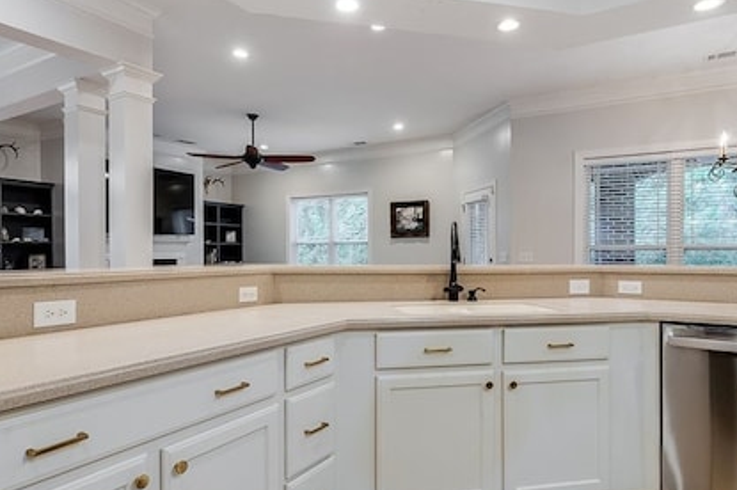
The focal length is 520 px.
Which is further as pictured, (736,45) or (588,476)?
(736,45)

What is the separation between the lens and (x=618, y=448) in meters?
2.23

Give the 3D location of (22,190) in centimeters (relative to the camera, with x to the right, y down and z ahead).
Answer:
(-395, -60, 595)

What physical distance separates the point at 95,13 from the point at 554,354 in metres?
3.07

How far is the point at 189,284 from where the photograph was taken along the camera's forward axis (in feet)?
7.27

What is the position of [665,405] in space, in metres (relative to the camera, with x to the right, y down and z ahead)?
(1.27, 0.69, 2.19)

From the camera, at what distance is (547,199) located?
5112 millimetres

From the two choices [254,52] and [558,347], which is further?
[254,52]

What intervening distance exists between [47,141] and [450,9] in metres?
5.61

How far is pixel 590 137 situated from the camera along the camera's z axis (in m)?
4.97

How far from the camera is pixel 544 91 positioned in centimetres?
502

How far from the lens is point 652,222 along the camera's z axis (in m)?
4.73

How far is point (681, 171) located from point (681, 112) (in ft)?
1.68

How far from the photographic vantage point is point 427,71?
15.0ft

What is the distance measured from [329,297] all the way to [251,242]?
6.48 meters

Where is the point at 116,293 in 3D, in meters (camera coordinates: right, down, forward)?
(-0.93, 0.18, 1.91)

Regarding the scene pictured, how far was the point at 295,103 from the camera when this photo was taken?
18.0 ft

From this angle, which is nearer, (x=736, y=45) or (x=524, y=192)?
(x=736, y=45)

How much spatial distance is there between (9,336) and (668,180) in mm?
4966

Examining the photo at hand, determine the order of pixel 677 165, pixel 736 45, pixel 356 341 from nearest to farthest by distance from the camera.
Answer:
pixel 356 341 < pixel 736 45 < pixel 677 165

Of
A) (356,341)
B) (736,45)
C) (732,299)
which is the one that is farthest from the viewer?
(736,45)

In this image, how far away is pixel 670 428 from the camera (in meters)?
2.18

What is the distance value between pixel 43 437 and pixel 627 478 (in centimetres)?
225
